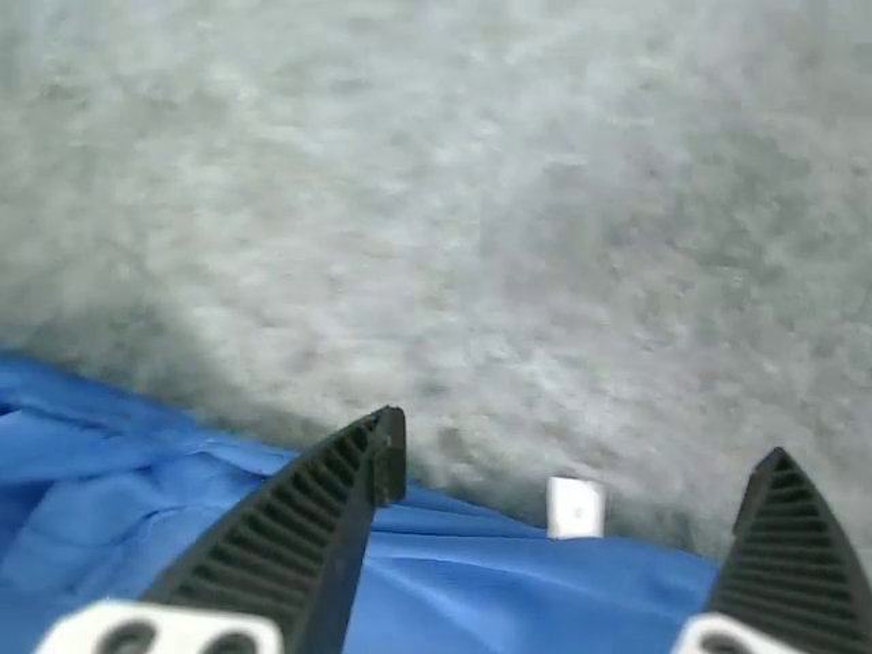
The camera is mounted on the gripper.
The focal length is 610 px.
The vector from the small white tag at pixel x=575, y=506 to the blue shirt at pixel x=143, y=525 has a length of 12 centimeters.
